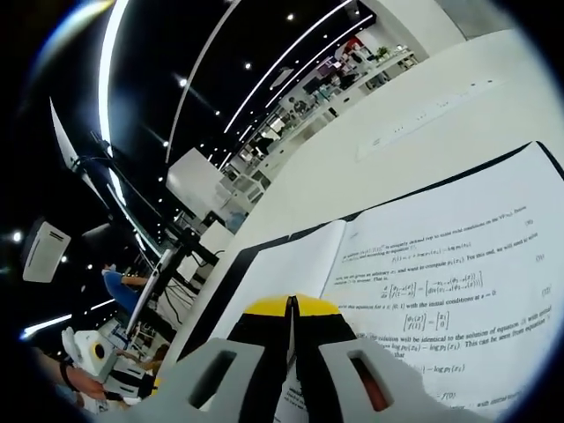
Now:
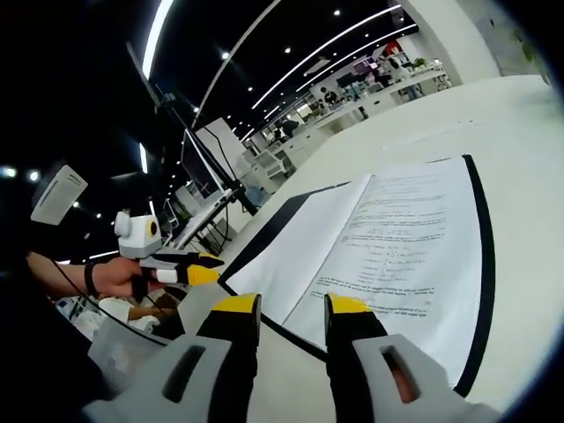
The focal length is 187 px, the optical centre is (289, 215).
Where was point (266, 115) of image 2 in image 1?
[240, 137]
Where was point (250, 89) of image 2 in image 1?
[218, 113]
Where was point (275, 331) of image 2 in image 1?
out of view
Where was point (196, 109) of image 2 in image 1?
[165, 143]
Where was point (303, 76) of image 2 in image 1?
[270, 90]
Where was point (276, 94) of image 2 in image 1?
[246, 114]
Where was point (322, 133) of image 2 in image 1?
[295, 144]
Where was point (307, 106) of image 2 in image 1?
[280, 119]
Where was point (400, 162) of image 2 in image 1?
[401, 177]
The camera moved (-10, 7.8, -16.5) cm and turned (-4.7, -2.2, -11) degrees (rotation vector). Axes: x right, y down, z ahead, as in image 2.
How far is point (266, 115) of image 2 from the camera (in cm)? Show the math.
Match in image 1: (240, 137)
Lens distortion: too large to triangulate
Estimated depth ≈ 521.9 cm
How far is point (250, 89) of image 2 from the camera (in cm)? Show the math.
Match in image 1: (218, 113)
Lens distortion: too large to triangulate
Estimated depth ≈ 417.0 cm
